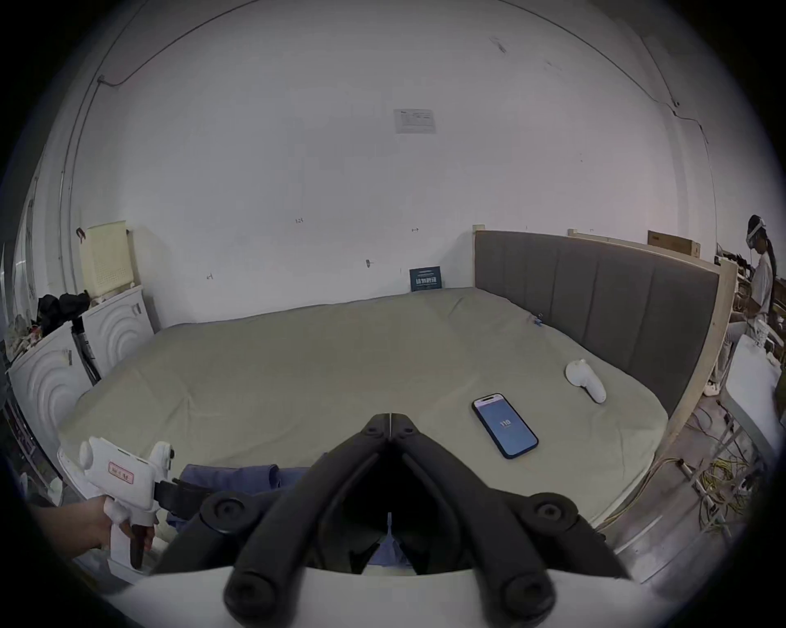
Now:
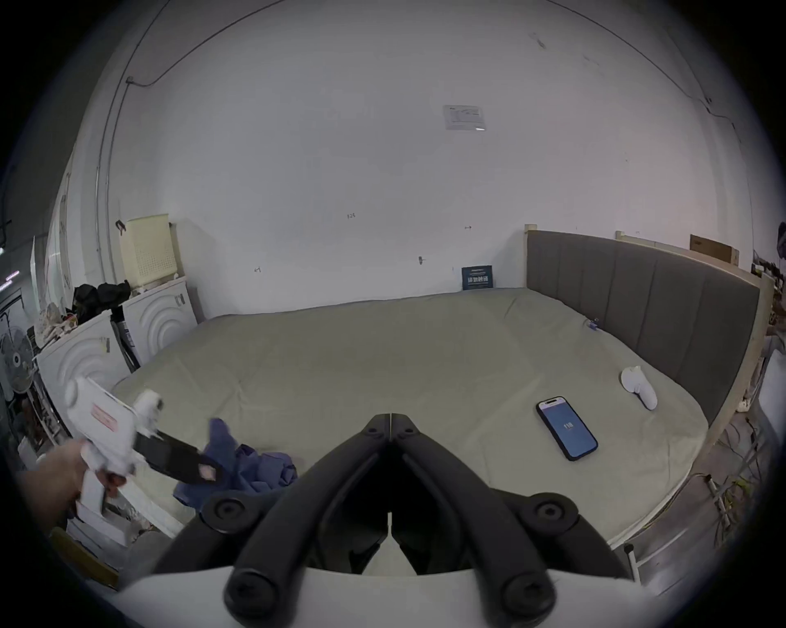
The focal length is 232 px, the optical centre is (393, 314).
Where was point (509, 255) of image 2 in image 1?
[457, 255]
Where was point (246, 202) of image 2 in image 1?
[199, 209]
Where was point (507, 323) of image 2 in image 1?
[449, 322]
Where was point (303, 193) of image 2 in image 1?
[254, 199]
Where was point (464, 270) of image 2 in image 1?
[412, 272]
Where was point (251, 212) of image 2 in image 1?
[203, 219]
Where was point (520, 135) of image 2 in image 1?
[471, 138]
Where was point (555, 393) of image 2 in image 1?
[492, 390]
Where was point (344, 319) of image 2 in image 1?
[292, 324]
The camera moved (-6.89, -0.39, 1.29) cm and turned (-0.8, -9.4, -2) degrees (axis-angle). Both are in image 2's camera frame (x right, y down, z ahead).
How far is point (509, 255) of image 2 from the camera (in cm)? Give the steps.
In image 1: (457, 255)
Lens distortion: too large to triangulate
Depth ≈ 118.8 cm
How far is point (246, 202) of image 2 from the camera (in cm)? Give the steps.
In image 1: (199, 209)
Lens distortion: too large to triangulate
Depth ≈ 112.3 cm
